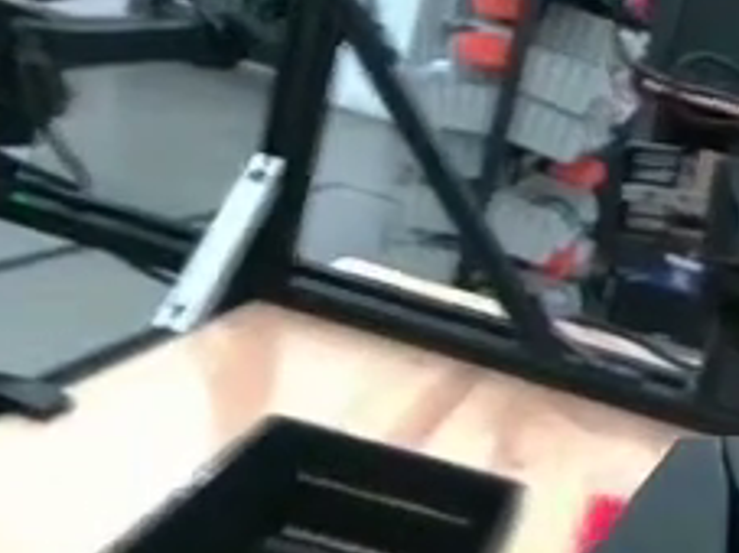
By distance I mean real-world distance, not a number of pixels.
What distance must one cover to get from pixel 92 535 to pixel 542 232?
97.86 inches

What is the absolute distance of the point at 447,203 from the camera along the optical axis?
30.07 inches

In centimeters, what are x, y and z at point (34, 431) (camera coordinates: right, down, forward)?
(-15.5, 7.5, 55.5)

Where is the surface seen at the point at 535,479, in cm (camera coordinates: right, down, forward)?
(9.6, 11.7, 60.1)

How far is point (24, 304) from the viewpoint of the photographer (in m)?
3.139

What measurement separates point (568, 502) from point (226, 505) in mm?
234

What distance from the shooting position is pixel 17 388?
0.583 metres

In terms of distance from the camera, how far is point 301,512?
0.461 metres

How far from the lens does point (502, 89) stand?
8.843ft

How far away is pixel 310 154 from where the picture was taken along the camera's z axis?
2.619 feet

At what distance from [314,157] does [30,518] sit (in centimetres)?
38.6

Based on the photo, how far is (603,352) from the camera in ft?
2.609

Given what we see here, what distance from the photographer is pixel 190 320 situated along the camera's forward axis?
0.735m

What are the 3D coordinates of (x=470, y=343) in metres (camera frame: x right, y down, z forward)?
(0.076, 0.049, 0.777)

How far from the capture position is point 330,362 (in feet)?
2.379
